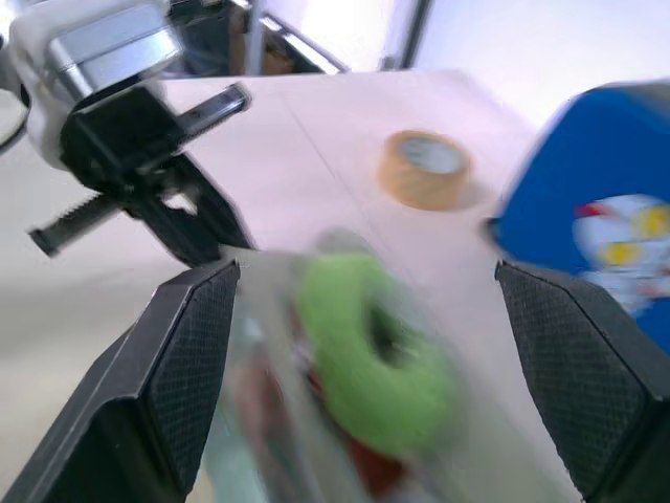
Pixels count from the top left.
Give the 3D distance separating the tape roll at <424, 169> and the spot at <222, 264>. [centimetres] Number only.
38.2
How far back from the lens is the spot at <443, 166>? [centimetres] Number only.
46.6
